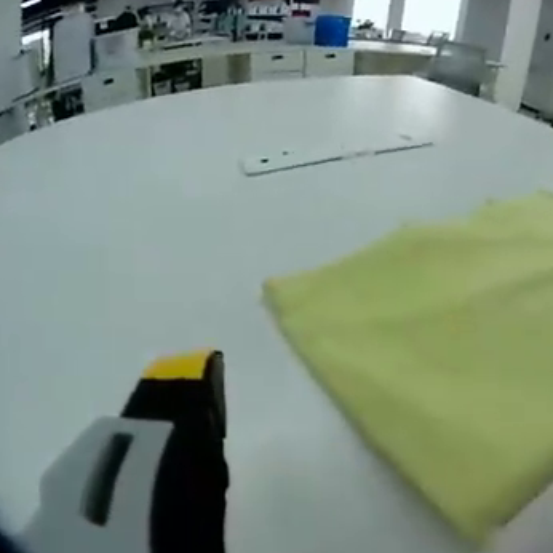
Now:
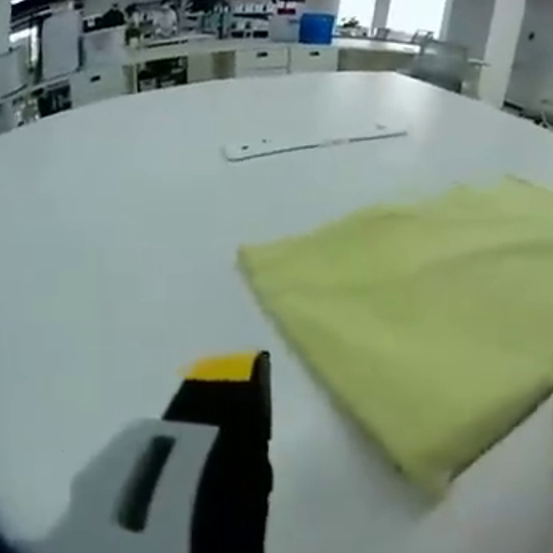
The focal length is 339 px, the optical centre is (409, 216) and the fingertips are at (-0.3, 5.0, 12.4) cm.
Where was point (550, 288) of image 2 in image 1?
out of view
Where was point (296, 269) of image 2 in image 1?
[324, 305]
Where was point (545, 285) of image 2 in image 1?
out of view
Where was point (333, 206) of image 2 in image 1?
[361, 229]
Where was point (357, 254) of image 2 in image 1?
[390, 287]
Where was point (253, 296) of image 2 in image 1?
[282, 337]
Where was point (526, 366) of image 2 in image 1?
out of view
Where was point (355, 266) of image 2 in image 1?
[390, 300]
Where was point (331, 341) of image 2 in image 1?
[371, 389]
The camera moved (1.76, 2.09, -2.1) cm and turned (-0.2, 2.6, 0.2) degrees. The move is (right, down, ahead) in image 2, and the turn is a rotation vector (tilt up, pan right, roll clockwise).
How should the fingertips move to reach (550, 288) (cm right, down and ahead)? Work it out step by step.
Same point in image 1: out of view, so can't triangulate
Depth by eye ≈ 26.4 cm
Right of the camera ≈ 11.9 cm
Down from the camera ≈ 6.1 cm
Offset = (right, down, depth) - fingertips = (11.9, 6.1, 26.4) - (-0.3, 5.0, 12.4) = (12.2, 1.1, 14.0) cm
Would closing now pinch that exact spot? no
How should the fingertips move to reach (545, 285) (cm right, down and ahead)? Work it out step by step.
Same point in image 1: out of view, so can't triangulate
Depth by eye ≈ 26.7 cm
Right of the camera ≈ 11.5 cm
Down from the camera ≈ 5.9 cm
Offset = (right, down, depth) - fingertips = (11.5, 5.9, 26.7) - (-0.3, 5.0, 12.4) = (11.8, 0.9, 14.3) cm
Would closing now pinch that exact spot? no
